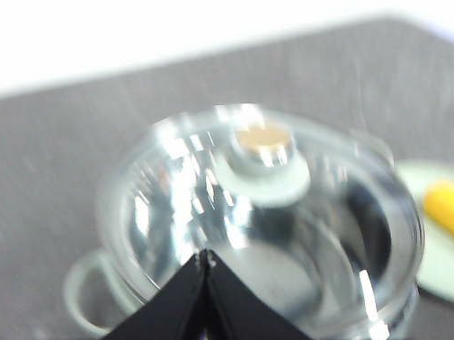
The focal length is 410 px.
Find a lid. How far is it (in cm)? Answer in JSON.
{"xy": [284, 172], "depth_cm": 28.6}
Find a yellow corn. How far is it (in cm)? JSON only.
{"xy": [448, 205], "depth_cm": 45.8}
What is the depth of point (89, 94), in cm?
72.8
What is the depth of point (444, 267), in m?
0.432
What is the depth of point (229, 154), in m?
0.295
